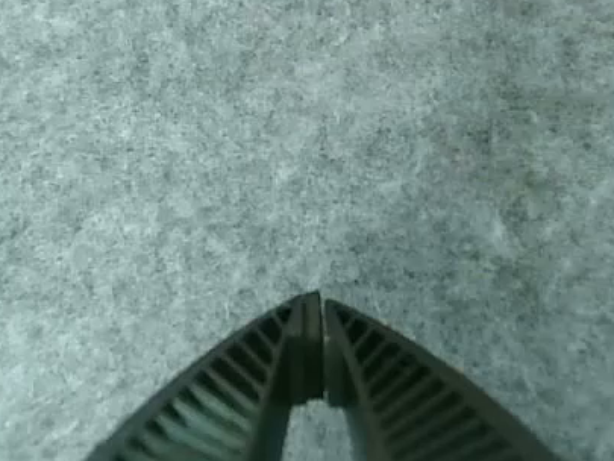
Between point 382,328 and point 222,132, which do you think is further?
point 222,132

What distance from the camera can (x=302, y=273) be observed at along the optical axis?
0.162 m

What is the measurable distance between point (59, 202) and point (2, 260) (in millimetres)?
18

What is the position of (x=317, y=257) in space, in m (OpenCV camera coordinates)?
(0.003, 0.006, 0.163)

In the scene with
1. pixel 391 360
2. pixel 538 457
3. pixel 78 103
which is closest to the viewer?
pixel 538 457

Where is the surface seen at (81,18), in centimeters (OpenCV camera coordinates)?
(-5.9, -5.6, 18.4)

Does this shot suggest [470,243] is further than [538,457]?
Yes

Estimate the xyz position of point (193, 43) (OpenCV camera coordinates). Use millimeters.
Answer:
(-29, -49, 179)

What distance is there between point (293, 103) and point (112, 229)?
0.175 feet

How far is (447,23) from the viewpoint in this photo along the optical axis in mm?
173

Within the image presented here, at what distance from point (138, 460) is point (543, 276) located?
10.2cm

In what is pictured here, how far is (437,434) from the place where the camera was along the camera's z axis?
0.092m

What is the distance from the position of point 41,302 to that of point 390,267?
0.267 feet

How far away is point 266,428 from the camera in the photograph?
0.101 metres

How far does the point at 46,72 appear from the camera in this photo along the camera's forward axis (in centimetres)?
18.1

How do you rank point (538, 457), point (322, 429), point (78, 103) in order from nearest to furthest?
point (538, 457) < point (322, 429) < point (78, 103)

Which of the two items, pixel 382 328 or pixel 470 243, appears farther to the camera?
pixel 470 243

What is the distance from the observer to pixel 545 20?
0.171 metres

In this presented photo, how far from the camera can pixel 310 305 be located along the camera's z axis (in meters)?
0.132

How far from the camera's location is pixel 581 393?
5.88 inches

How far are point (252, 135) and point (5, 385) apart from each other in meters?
0.080

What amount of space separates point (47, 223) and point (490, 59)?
0.382 feet

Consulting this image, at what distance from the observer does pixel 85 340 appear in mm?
163
